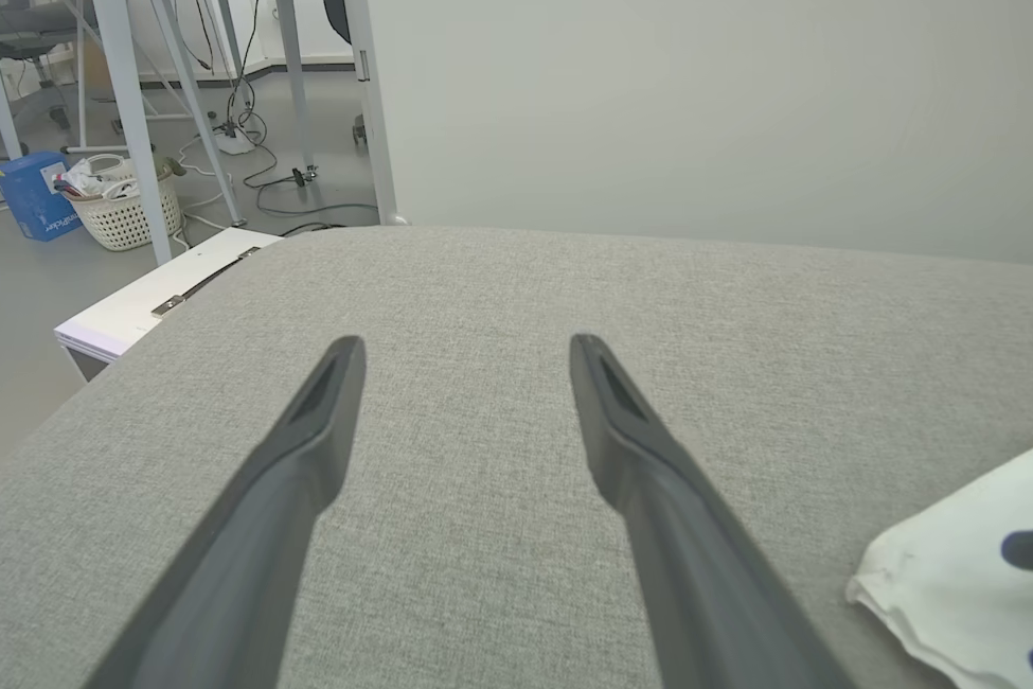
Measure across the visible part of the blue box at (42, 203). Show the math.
Physical span ≈ 21.5 cm
Endpoints: (25, 155), (55, 237)
Apparent span = √((55 - 25)² + (237 - 155)²) = 87 px
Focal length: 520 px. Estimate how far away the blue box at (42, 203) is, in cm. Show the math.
Depth = focal length × physical span / apparent span = 520 × 21.5 / 87 = 128.5 cm
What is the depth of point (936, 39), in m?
0.426
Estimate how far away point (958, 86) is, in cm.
43.9
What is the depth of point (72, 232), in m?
1.402
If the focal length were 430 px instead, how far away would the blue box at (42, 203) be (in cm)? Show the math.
Depth = focal length × physical span / apparent span = 430 × 21.5 / 87 = 106.3 cm
